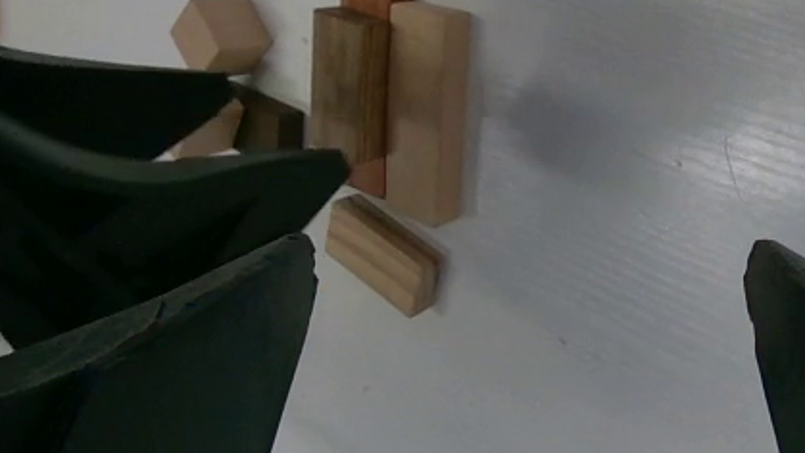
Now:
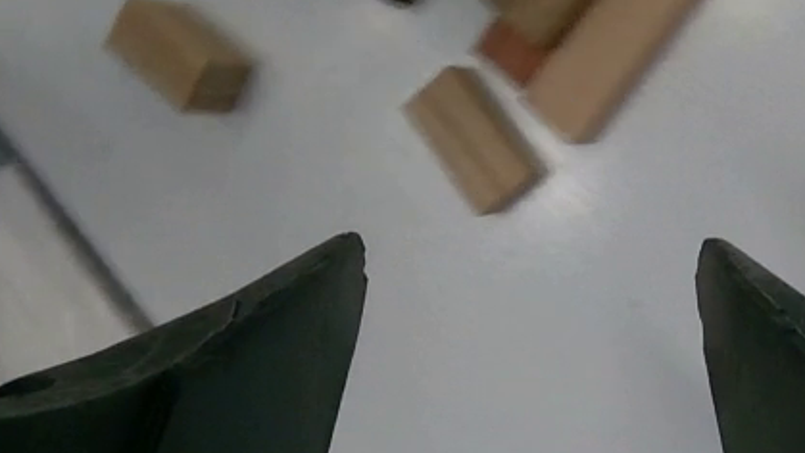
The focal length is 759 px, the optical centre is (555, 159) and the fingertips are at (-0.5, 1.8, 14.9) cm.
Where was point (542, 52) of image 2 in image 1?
[383, 161]
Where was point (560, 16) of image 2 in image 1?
[370, 126]
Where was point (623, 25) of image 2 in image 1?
[416, 109]
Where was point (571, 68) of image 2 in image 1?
[401, 165]
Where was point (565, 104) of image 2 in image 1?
[412, 200]
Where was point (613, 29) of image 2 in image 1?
[412, 116]
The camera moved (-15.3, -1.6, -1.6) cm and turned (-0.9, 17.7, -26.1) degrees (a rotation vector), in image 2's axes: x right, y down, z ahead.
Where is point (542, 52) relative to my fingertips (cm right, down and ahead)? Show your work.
Same point in image 1: (383, 161)
Lens distortion: small
Corrected for the turn = (383, 161) rotated by (0.9, -17.7, 26.1) degrees = (140, 6)
Parallax in x = 140 - 542 = -402 px
Pixels from centre = 140 - 555 = -415 px
Depth = (focal length * move right - pixels from centre * move ahead) / parallax = (759 * (-15.3) - (-415) * (-1.6)) / (-402) = (-11612.7 - 664) / (-402) = -12276.7 / (-402) = 30.5 cm
Right of the camera = (x - centre x) * depth / focal length = (542 - 555) * 30.5 / 759 = -0.5 cm
Down from the camera = (y - centre y) * depth / focal length = (52 - 159) * 30.5 / 759 = -4.3 cm
From the fingertips = (right, down, depth) - fingertips = (-0.5, -4.3, 30.5) - (-0.5, 1.8, 14.9) = (0.0, -6.1, 15.6) cm
Between the fingers? no
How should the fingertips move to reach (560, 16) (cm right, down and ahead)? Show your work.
Same point in image 1: (370, 126)
Lens distortion: small
Corrected for the turn = (370, 126) rotated by (0.9, -17.7, 26.1) degrees = (144, -37)
Parallax in x = 144 - 560 = -416 px
Pixels from centre = 144 - 555 = -411 px
Depth = (focal length * move right - pixels from centre * move ahead) / parallax = (759 * (-15.3) - (-411) * (-1.6)) / (-416) = (-11612.7 - 657.6) / (-416) = -12270.3 / (-416) = 29.5 cm
Right of the camera = (x - centre x) * depth / focal length = (560 - 555) * 29.5 / 759 = 0.2 cm
Down from the camera = (y - centre y) * depth / focal length = (16 - 159) * 29.5 / 759 = -5.6 cm
From the fingertips = (right, down, depth) - fingertips = (0.2, -5.6, 29.5) - (-0.5, 1.8, 14.9) = (0.7, -7.4, 14.6) cm
Between the fingers? no
